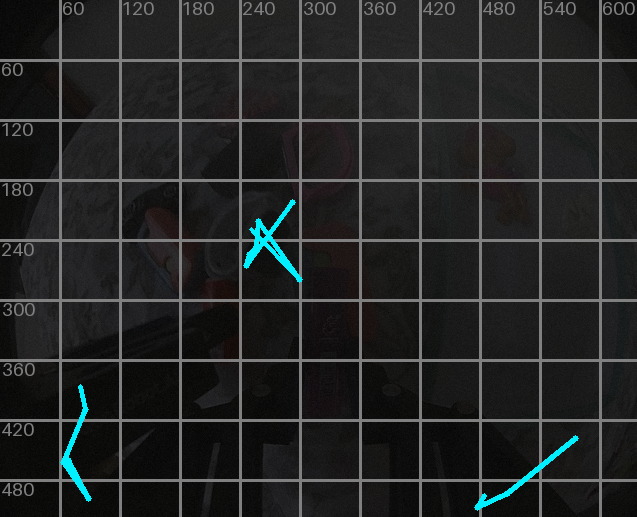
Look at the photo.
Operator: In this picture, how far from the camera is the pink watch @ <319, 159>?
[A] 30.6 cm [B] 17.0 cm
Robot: [B]
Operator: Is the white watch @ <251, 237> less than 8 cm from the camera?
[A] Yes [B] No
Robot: [B]
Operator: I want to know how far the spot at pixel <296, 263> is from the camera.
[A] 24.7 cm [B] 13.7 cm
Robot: [B]
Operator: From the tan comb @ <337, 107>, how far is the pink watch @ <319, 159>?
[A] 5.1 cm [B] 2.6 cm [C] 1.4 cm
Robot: [A]
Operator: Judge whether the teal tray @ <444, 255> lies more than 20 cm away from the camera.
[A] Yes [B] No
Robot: [B]
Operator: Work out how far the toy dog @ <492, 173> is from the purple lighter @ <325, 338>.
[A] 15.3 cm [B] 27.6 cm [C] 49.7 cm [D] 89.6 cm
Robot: [A]
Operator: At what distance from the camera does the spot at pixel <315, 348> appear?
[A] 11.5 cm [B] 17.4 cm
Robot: [A]
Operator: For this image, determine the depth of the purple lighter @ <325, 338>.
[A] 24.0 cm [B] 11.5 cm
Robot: [B]
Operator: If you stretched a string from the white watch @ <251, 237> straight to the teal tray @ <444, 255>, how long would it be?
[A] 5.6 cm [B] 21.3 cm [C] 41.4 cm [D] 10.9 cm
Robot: [D]
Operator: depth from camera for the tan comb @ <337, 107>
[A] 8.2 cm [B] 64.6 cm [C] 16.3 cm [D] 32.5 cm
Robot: [C]
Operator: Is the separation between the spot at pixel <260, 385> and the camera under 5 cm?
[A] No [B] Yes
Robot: [A]
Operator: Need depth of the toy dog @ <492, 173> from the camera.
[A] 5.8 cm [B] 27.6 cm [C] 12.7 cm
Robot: [C]
